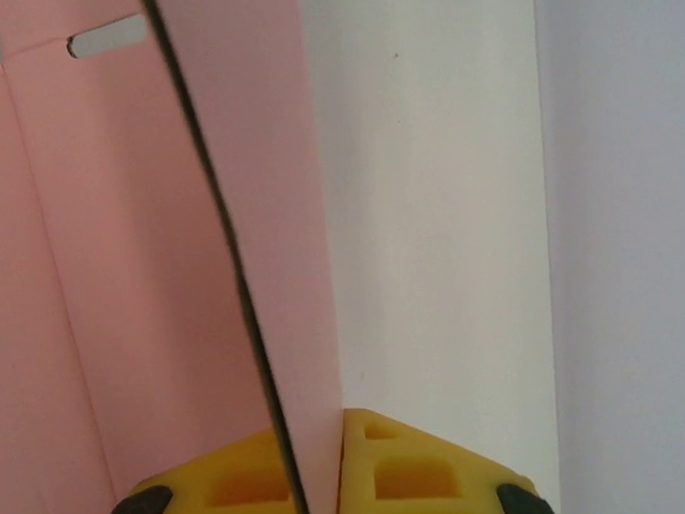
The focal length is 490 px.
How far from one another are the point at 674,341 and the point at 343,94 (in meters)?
0.343

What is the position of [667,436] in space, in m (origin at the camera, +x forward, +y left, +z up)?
(0.418, -0.274, -0.151)

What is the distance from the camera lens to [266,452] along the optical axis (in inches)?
2.88

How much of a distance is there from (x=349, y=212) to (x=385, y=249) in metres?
0.033

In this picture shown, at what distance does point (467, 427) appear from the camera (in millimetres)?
319

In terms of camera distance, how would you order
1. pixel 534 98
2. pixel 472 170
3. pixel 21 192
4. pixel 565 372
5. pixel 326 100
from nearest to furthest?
pixel 21 192
pixel 326 100
pixel 472 170
pixel 534 98
pixel 565 372

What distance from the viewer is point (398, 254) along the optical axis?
253mm

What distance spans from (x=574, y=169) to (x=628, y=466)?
0.912ft

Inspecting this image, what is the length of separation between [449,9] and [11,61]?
8.71 inches

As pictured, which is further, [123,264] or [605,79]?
[605,79]

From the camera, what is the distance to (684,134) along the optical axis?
1.112 feet

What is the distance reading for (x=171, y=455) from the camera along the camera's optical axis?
17.9cm

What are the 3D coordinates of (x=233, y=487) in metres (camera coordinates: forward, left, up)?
(0.070, 0.016, -0.033)

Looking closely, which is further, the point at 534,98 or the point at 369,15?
the point at 534,98

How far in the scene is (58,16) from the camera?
141 millimetres

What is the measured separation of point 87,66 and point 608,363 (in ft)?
1.485

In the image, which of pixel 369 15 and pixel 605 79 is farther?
pixel 605 79

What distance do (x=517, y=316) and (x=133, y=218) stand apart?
28.7 cm

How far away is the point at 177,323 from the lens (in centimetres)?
17.4

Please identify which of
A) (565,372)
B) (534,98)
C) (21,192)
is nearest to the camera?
(21,192)

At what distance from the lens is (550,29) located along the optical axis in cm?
36.9

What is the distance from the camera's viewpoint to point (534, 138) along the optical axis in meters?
0.360

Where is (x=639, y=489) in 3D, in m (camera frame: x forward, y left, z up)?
(0.453, -0.271, -0.212)
